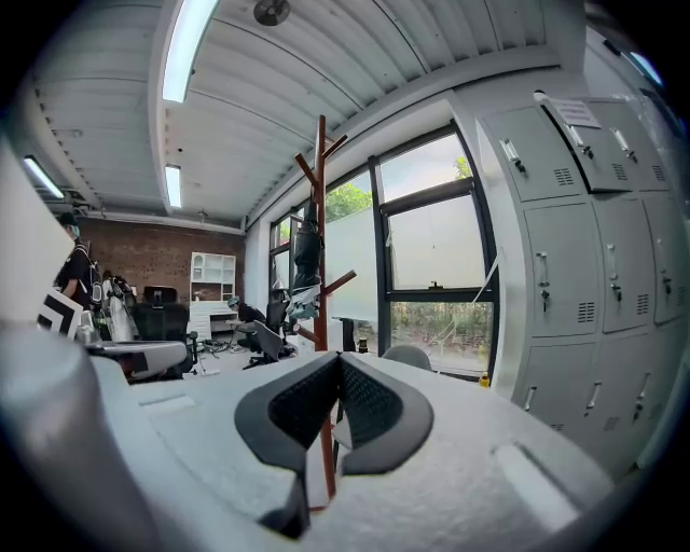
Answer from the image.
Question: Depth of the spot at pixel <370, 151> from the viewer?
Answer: approximately 149.9 centimetres

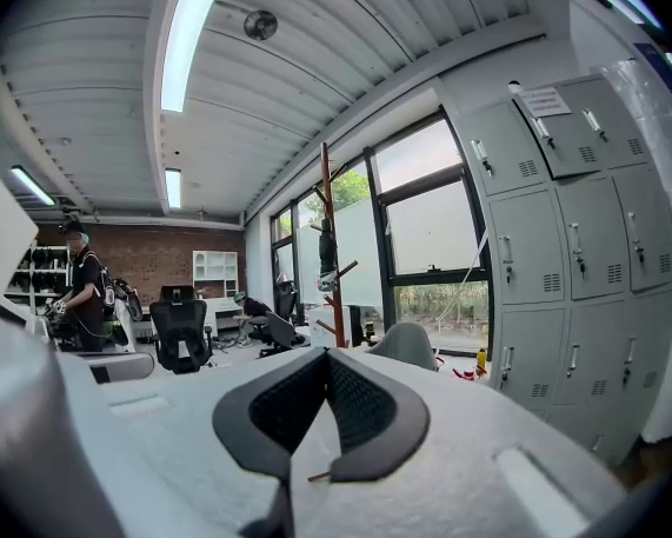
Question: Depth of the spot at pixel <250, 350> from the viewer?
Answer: approximately 264.6 centimetres

